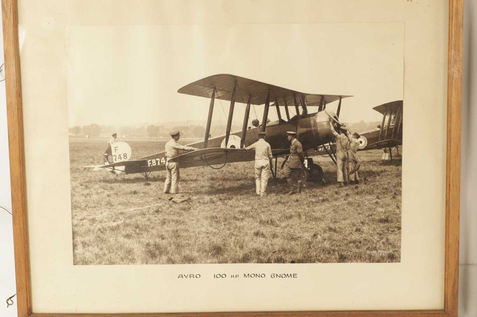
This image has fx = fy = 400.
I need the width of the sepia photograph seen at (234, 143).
Approx. 290 mm.
